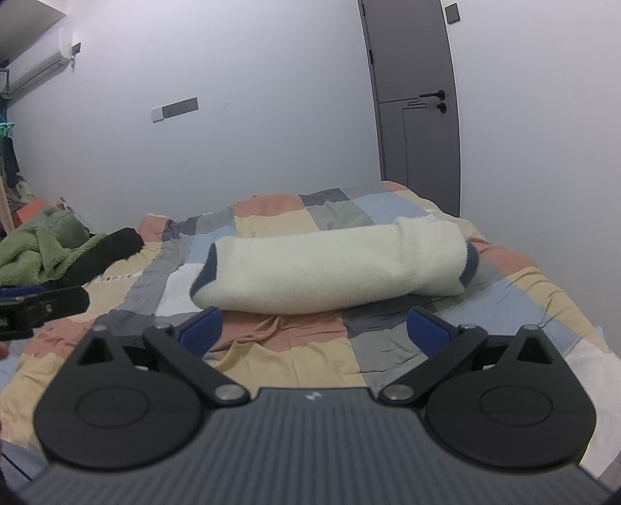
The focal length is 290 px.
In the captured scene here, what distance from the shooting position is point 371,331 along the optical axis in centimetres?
41.9

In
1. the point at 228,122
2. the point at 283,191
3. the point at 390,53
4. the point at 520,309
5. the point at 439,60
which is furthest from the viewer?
the point at 283,191

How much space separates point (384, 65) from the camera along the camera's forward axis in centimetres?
172.3

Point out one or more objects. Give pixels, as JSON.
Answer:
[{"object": "green fleece garment", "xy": [39, 248]}]

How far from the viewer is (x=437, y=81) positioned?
1.227 m

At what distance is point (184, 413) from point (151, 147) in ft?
7.248

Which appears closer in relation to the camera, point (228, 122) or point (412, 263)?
point (412, 263)

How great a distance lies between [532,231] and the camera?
34.78 inches

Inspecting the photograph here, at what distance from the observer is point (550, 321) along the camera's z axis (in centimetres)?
32.2

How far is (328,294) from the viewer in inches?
17.77

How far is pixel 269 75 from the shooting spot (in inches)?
70.78

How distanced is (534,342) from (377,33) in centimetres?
221.2

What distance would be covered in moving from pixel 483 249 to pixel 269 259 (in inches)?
17.59

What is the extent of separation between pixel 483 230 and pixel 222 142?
1.750 metres

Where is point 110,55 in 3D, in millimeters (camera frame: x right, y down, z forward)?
(-1561, -1398, 1410)

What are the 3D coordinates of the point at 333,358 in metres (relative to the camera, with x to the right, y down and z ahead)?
(0.026, 0.167, 0.378)

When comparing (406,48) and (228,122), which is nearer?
(406,48)

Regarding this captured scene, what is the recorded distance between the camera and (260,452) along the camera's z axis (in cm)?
3.9
